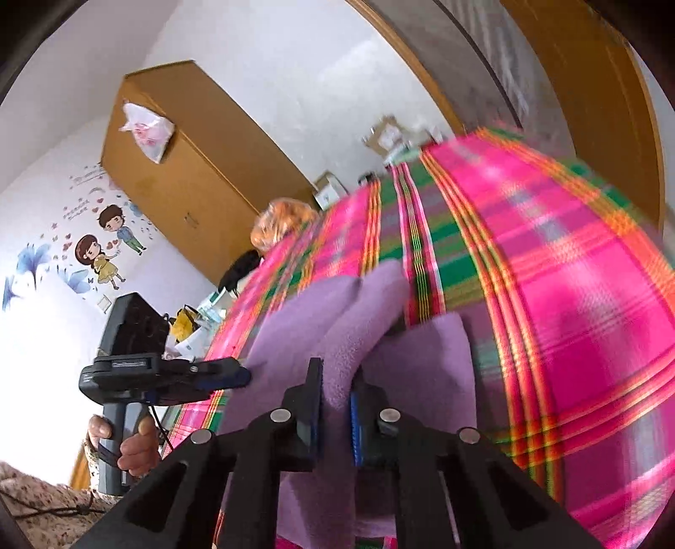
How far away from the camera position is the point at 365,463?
6.1 cm

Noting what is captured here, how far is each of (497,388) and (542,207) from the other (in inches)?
7.68

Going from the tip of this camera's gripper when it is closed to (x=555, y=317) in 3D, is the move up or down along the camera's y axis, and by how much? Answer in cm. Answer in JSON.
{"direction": "up", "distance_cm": 2.2}

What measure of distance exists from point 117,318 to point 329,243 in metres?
0.384

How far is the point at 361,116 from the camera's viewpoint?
117.7cm

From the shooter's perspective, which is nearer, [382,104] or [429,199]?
[429,199]

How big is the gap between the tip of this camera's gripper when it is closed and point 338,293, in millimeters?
114

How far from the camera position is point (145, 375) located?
15.7 cm

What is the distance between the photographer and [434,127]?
1008mm

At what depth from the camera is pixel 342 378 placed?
9.9cm

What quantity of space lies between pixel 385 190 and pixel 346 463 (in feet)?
1.682

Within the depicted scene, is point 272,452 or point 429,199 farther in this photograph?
point 429,199

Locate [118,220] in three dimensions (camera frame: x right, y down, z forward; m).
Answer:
(-1.494, -0.527, 1.261)

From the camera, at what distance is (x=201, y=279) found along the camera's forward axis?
1699 millimetres

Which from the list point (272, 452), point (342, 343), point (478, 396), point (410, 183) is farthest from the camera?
point (410, 183)

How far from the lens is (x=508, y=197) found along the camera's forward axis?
0.237m

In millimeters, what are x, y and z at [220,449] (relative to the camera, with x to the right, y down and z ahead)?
(-34, 46, 63)

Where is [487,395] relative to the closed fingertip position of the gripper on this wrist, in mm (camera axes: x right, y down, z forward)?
(95, 27, 6)

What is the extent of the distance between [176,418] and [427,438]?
0.558 meters

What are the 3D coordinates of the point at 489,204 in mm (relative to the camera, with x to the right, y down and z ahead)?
(184, -110, 255)

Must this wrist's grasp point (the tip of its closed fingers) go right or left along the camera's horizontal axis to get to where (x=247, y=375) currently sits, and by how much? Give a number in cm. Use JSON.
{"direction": "left", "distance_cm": 8.2}

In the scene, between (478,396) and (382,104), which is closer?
(478,396)

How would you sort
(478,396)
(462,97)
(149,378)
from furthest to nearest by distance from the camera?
(462,97) → (149,378) → (478,396)

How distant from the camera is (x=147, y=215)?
4.564 ft

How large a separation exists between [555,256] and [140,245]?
1.972m

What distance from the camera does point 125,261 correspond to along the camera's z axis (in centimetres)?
127.4

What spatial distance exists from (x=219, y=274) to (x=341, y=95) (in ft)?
4.482
